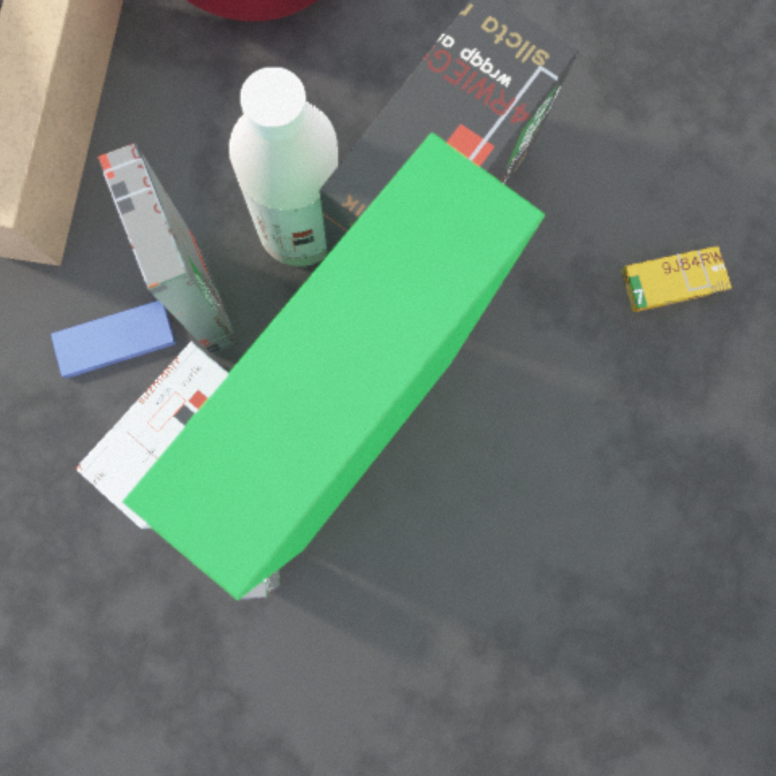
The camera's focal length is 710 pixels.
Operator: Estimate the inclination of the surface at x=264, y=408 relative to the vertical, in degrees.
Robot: 90
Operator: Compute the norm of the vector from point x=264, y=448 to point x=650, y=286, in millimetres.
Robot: 345
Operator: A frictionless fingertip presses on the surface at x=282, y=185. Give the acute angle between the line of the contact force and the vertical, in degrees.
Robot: 63
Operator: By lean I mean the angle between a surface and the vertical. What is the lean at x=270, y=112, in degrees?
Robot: 90
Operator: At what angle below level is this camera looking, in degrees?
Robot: 80
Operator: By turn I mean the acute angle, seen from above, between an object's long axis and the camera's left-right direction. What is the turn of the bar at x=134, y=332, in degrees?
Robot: 18
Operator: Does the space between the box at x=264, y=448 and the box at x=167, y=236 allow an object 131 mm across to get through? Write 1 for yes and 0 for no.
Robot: 0
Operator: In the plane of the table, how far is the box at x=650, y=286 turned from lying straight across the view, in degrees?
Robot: 13
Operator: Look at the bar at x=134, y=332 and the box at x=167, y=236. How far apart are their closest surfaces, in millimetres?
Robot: 16
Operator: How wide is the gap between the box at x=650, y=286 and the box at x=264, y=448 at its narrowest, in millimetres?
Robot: 128
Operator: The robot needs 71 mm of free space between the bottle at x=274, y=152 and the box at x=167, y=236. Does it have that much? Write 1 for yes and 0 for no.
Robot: 0
